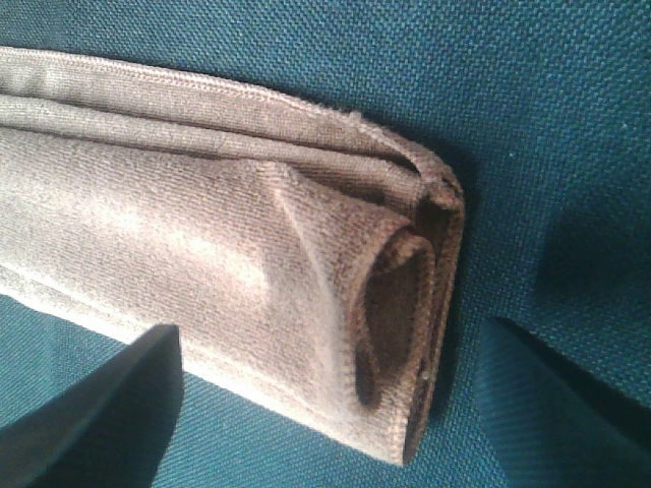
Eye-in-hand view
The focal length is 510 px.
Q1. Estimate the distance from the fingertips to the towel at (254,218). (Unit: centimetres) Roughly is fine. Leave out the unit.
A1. 4

